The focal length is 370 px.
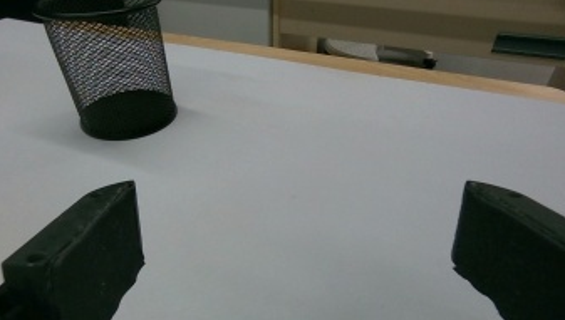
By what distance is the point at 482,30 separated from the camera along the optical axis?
4.115 feet

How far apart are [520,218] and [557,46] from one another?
1.42m

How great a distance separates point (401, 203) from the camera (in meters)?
0.23

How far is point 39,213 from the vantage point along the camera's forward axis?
21.7 centimetres

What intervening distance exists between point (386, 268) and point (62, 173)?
0.22 meters

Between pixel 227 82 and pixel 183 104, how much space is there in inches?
2.40

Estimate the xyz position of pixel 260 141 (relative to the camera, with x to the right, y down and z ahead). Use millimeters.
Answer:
(-18, -14, 289)

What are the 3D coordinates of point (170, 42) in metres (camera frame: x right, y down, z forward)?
(-0.169, -0.176, 0.544)

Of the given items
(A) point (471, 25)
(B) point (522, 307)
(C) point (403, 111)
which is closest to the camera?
(B) point (522, 307)

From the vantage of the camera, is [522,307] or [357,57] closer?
[522,307]

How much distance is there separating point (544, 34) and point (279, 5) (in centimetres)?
89.9

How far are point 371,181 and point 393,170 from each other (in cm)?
2.2

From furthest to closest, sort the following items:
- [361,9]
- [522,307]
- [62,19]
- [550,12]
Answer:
[361,9]
[550,12]
[62,19]
[522,307]

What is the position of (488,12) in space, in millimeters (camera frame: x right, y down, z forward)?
(659, -473, 1215)

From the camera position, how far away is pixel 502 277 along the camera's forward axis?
0.08 m

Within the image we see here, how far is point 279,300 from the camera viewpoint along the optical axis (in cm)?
17.3

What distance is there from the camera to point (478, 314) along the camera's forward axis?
0.556 ft

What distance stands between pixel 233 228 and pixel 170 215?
42 millimetres

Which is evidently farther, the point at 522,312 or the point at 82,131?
the point at 82,131

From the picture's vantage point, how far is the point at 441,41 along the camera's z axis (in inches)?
52.12

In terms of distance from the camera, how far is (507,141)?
290 millimetres

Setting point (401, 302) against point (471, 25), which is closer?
point (401, 302)

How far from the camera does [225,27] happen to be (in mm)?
1544
